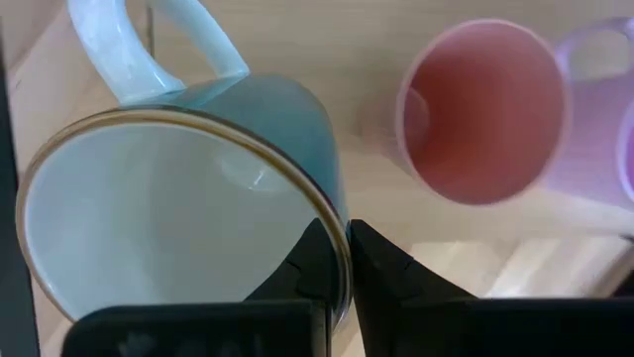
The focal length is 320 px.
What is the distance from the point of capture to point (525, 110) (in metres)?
0.17

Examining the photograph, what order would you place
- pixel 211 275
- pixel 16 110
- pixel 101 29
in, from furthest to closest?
1. pixel 16 110
2. pixel 211 275
3. pixel 101 29

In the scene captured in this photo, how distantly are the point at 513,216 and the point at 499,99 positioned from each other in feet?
0.47

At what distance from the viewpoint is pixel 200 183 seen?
0.450ft

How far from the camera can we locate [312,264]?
7.2 cm

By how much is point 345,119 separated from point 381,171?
50mm

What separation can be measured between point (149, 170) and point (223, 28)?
144 mm

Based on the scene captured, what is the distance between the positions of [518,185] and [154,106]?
156 millimetres

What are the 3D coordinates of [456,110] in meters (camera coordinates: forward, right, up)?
(0.219, 0.096, 0.045)

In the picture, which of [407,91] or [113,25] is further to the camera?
[407,91]

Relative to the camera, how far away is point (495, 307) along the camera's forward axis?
36 mm

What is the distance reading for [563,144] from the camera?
148 mm

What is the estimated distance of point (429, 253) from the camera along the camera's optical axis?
319 mm

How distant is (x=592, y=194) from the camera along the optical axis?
7.95 inches

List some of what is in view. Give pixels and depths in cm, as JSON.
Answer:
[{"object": "large mug", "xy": [179, 199], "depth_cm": 13.4}]

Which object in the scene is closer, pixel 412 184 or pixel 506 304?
pixel 506 304

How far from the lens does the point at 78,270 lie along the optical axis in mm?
109

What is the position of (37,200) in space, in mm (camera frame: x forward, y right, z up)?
(92, -81, -7)
